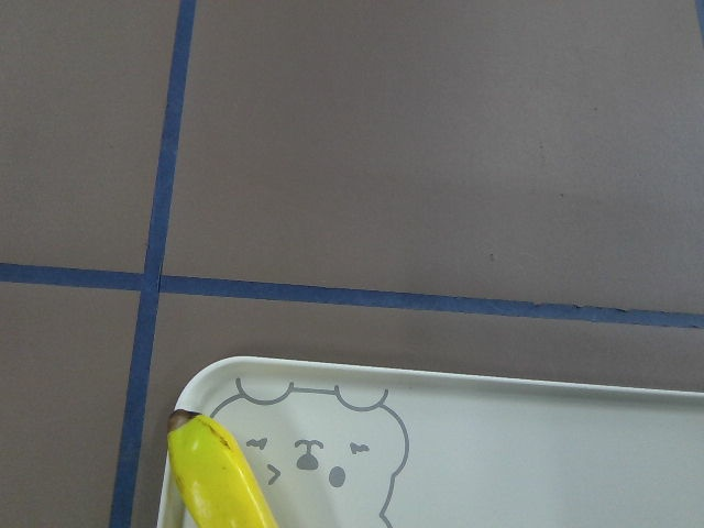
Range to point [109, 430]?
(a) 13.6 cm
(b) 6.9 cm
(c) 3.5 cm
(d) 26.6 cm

(d)

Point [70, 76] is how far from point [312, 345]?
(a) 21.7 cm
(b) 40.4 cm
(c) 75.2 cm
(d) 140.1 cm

(a)

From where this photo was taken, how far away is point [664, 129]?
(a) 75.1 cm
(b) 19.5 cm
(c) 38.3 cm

(c)

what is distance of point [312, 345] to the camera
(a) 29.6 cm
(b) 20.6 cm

(a)

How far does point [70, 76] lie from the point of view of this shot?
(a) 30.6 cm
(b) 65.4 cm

(a)

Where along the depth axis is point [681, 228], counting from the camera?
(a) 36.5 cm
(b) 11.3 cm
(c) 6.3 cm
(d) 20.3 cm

(a)

